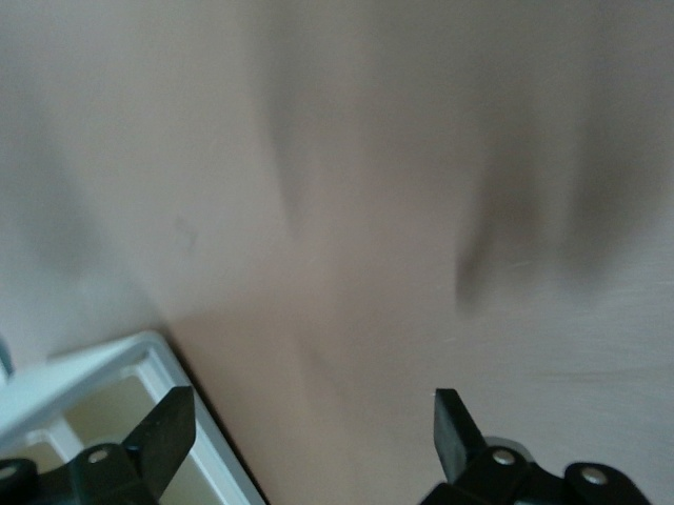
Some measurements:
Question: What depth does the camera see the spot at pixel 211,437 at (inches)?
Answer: 13.1

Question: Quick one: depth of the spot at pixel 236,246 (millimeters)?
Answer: 245

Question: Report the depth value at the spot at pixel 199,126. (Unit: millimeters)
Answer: 222

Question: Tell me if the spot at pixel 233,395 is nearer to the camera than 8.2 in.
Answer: No

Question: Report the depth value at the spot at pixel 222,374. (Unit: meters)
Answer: 0.313

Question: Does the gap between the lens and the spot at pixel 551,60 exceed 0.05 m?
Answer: Yes

